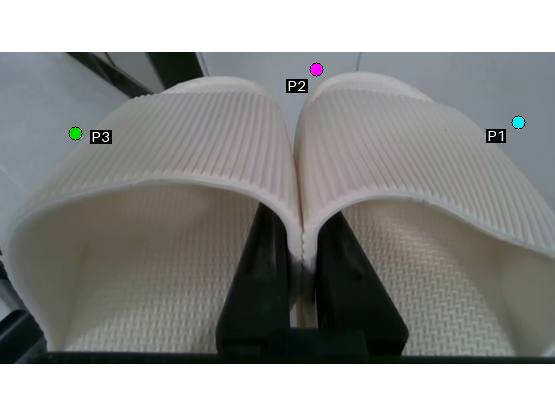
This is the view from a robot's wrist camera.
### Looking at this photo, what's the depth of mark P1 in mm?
360

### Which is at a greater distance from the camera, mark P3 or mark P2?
mark P3

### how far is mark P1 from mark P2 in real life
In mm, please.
309

